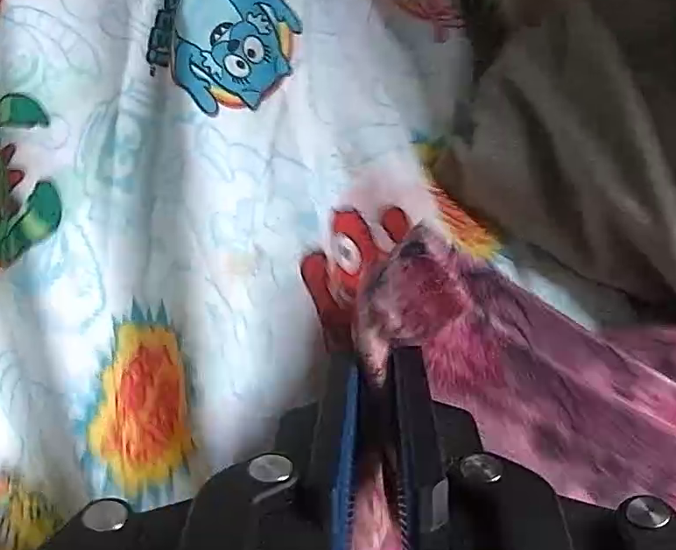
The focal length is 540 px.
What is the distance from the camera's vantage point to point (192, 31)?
0.388 feet

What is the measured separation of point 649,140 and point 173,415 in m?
0.15

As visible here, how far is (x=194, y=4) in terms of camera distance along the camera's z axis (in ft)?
0.39

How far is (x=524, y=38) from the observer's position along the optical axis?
165mm

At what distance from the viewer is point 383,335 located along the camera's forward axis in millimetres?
125

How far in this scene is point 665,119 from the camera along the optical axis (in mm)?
147

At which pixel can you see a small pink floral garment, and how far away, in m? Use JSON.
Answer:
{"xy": [586, 422], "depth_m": 0.126}

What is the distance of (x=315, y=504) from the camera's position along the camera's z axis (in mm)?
77

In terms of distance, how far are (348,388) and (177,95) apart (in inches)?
2.97

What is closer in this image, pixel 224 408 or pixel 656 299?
pixel 224 408

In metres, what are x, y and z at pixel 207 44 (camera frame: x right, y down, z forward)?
(-0.032, -0.055, 0.120)

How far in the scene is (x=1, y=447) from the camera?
100mm

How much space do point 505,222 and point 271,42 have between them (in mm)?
94

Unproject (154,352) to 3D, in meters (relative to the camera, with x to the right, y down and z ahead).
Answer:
(-0.040, 0.017, 0.112)

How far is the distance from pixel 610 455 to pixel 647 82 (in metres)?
0.12

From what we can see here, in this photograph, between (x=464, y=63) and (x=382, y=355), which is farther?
(x=464, y=63)

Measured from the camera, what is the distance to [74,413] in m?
0.10
